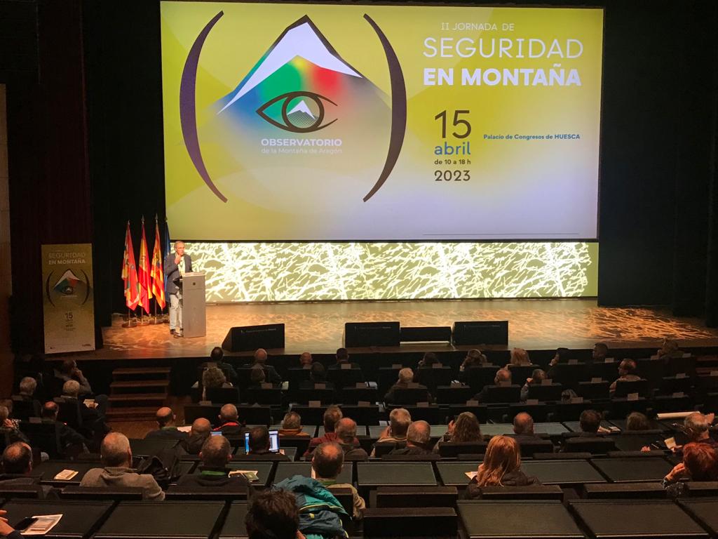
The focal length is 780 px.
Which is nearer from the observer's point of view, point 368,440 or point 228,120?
point 368,440

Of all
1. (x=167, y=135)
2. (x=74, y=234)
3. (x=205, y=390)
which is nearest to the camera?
(x=205, y=390)

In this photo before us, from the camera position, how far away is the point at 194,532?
273 cm

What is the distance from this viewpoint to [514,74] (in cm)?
1216

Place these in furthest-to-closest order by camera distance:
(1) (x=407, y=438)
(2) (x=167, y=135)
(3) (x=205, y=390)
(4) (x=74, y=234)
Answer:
(2) (x=167, y=135) → (4) (x=74, y=234) → (3) (x=205, y=390) → (1) (x=407, y=438)

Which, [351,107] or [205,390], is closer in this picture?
[205,390]

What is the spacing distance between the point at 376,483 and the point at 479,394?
3.96 m

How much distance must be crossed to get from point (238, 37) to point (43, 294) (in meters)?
4.96

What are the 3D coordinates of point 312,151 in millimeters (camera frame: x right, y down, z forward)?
(-723, -1832, 12062)

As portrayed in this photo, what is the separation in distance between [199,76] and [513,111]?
4.90 metres

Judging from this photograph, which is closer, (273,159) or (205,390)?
(205,390)

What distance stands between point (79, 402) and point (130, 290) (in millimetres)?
4508

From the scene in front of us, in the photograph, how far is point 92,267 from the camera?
949cm

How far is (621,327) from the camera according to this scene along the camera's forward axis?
11.0 m

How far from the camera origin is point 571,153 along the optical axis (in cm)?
1244

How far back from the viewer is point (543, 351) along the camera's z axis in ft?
31.0

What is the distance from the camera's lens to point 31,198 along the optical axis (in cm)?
954

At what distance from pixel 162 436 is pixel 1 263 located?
4767 mm

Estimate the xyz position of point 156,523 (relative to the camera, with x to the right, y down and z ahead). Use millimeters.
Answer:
(-724, 910, 2785)

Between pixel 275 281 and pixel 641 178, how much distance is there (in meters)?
6.16

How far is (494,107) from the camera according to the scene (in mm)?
12180

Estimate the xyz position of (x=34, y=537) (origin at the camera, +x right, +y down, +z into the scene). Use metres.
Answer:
(-1.12, 0.93, 2.69)

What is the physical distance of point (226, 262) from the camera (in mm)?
12359
